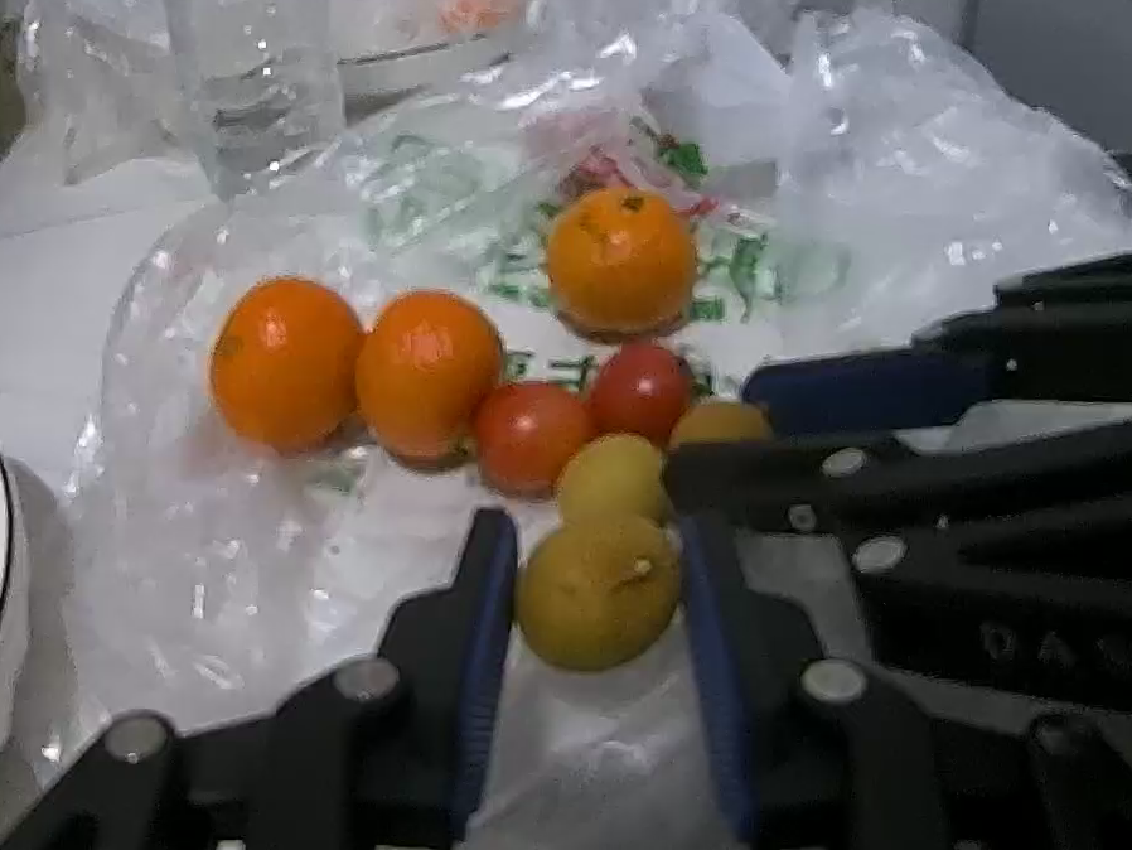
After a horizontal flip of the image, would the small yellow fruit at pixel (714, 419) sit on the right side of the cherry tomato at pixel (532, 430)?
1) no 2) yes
1)
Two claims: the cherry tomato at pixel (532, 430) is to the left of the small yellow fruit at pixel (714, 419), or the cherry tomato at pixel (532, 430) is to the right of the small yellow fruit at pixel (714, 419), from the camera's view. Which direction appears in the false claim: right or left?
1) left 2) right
2)
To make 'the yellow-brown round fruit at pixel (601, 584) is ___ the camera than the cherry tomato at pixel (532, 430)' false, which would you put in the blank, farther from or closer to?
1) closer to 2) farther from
2)
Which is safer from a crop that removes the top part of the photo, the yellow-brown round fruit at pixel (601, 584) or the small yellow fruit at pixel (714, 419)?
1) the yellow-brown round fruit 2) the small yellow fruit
1)
